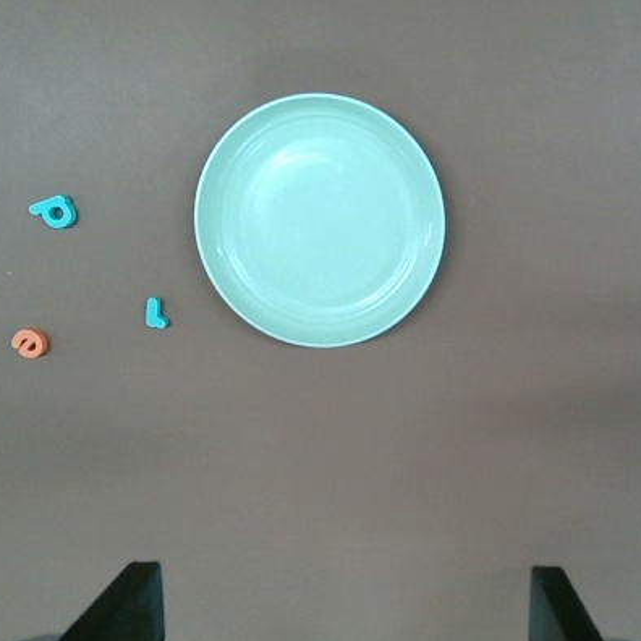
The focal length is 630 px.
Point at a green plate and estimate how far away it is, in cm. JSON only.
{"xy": [318, 220], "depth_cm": 51.8}
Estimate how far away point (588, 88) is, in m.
0.49
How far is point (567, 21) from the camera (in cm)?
48.1
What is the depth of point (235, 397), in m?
0.56
